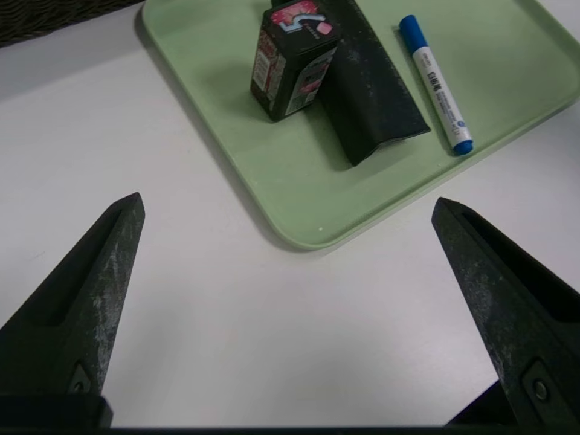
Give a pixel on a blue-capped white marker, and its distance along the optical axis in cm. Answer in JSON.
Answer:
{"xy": [436, 81], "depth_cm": 35.5}

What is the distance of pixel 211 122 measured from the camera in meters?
0.31

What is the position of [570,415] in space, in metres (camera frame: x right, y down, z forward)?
(0.050, 0.036, 0.074)

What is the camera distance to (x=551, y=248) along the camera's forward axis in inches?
13.47

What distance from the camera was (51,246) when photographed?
253mm

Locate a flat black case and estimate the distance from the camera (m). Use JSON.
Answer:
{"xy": [368, 90], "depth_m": 0.302}

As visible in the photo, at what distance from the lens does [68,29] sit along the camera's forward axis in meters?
0.32

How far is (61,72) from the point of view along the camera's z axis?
300 mm

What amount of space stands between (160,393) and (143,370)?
1.8 cm

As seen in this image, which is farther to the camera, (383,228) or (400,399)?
(383,228)

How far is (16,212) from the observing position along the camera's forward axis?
10.06 inches

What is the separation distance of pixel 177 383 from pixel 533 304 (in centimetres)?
21.9

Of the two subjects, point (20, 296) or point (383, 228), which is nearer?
point (20, 296)

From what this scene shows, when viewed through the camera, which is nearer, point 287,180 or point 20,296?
point 20,296

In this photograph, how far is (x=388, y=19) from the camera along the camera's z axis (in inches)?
15.47

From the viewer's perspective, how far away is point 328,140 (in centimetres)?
32.9

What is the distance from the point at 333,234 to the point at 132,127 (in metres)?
0.18

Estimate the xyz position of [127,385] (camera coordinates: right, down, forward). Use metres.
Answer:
(-0.102, 0.106, 0.236)

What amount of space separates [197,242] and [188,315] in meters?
0.05
